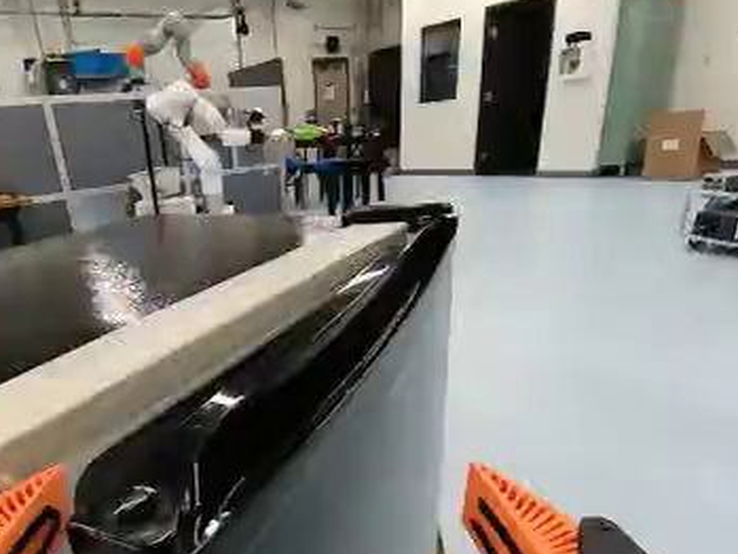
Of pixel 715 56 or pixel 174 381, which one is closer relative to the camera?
pixel 174 381

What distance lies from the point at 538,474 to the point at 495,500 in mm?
1355

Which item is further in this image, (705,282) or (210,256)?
(705,282)

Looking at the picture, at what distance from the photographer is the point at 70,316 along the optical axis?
25.3 cm

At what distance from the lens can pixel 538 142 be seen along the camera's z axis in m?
7.434

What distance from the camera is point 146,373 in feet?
0.621

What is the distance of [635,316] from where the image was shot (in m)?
2.504

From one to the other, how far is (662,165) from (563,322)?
14.871 ft

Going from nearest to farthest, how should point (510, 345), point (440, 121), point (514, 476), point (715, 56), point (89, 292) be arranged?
point (89, 292)
point (514, 476)
point (510, 345)
point (715, 56)
point (440, 121)

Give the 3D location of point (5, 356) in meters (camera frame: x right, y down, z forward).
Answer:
(-0.165, 0.034, 0.202)

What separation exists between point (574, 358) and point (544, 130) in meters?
5.737

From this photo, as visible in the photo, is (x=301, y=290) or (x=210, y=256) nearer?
(x=301, y=290)

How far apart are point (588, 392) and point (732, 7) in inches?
244.19

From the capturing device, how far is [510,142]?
25.151ft

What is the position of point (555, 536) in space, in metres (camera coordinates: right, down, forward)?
(0.051, 0.071, 0.139)

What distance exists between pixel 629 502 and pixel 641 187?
5565 mm

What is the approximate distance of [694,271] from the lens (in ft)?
10.250

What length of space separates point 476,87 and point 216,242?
7.903 m

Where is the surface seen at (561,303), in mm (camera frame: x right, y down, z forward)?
(915, 151, 2699)

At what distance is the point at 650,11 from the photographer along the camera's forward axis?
647.7 centimetres

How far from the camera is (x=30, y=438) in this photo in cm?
14.3

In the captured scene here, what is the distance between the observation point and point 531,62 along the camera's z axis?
7277 millimetres

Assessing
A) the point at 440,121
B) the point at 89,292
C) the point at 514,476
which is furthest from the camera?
the point at 440,121
